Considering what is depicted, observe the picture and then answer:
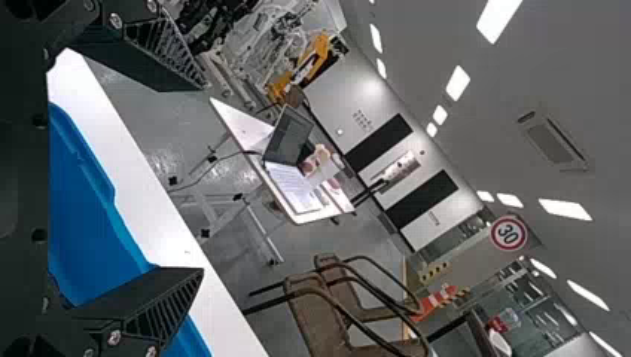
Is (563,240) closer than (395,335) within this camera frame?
No

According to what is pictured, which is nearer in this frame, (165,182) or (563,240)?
(165,182)

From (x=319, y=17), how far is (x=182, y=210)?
19.201ft

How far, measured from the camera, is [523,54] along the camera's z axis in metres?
3.131

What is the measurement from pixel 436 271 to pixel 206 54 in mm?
6724

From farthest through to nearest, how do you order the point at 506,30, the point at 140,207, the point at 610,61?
the point at 506,30 > the point at 610,61 > the point at 140,207

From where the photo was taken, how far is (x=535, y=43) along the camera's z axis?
2874 millimetres

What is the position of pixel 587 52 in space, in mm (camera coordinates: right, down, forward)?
(2018, -943, 2428)

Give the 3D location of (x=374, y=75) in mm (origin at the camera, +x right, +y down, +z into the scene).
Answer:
(1369, -2604, 8234)

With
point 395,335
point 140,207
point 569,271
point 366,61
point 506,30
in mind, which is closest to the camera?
point 140,207

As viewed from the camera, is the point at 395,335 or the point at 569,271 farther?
the point at 569,271

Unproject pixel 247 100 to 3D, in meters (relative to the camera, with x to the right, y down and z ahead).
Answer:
(-1.036, -1.092, 4.596)

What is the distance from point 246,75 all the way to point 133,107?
3333mm

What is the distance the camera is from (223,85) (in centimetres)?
407.7

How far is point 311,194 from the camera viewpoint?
1.518 m

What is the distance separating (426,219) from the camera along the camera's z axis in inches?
367.16

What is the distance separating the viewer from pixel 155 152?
2.088 meters

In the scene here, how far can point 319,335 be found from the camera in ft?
4.406

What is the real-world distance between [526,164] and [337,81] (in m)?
4.902

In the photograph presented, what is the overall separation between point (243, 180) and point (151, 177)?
2.466 meters

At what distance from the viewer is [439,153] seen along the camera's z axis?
8850 mm

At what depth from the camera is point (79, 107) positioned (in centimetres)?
47.8

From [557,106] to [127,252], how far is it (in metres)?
3.933
